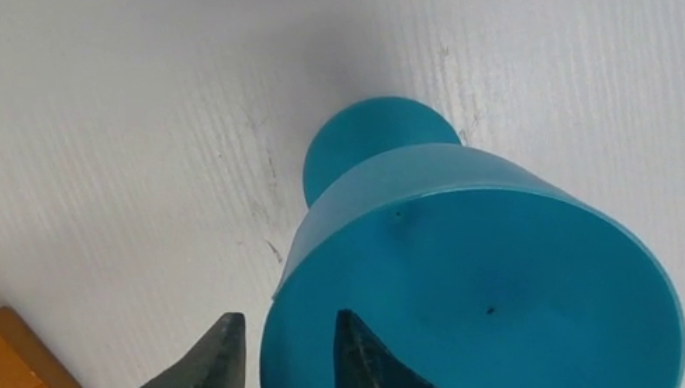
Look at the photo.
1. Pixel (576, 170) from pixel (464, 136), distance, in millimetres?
About 55 millimetres
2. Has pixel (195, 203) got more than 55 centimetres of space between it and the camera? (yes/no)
No
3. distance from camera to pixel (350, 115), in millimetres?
About 272 millimetres
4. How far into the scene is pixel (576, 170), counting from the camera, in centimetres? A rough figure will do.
About 29 centimetres
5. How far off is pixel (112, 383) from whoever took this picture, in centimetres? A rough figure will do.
About 31 centimetres
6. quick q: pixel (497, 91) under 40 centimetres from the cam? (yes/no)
Yes
